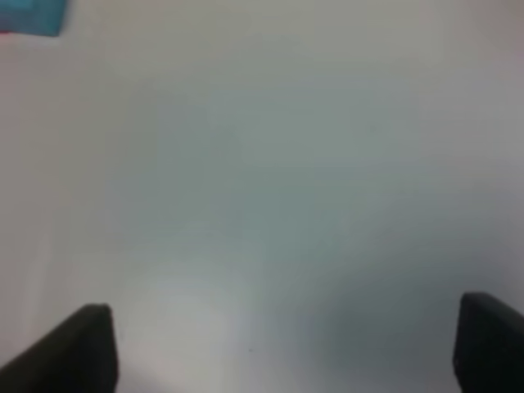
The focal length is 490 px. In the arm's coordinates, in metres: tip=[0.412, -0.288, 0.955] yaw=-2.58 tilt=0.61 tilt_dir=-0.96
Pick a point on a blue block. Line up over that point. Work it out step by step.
Blue block: pixel (28, 16)
Spot straight below the gripper: (278, 316)
Error right in the picture ≈ -0.170 m
Error up in the picture ≈ 0.203 m
Picture right, in the arm's axes = (cos(yaw), sin(yaw)) = (cos(-2.58), sin(-2.58)) = (-0.846, -0.533)
Picture up, in the arm's axes = (-sin(yaw), cos(yaw)) = (0.533, -0.846)
Move = error right × picture right + error up × picture up = -0.170 × (-0.846, -0.533) + 0.203 × (0.533, -0.846) = (0.252, -0.081) m
Target = tip + move = (0.412, -0.288) + (0.252, -0.081) = (0.664, -0.369) m
Length of the move = √(0.252² + (-0.081)²) = 0.265 m
Lined up to begin with (within 0.02 m)? 0.265 ≥ 0.02, so no
